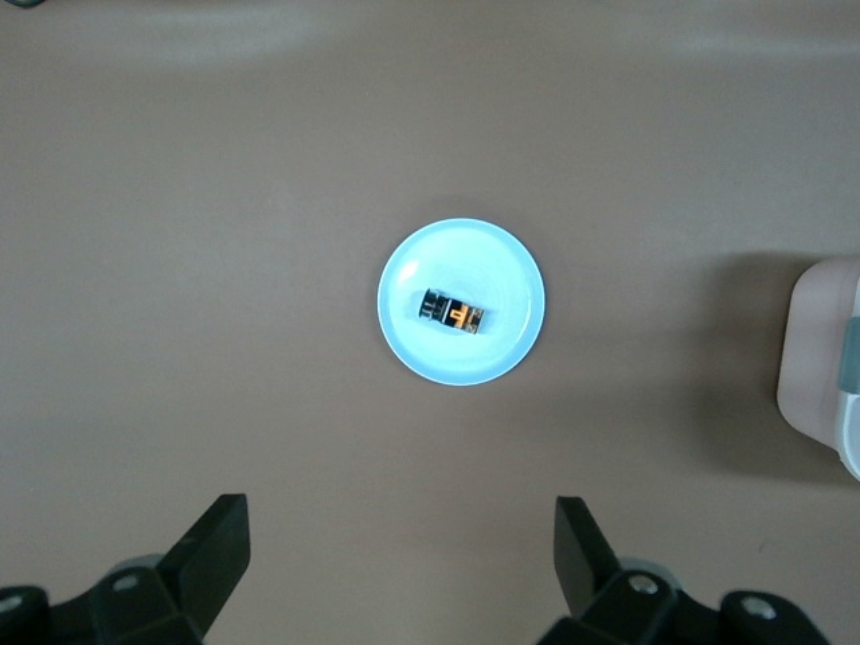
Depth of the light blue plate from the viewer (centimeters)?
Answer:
58.7 cm
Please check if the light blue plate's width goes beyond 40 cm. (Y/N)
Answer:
N
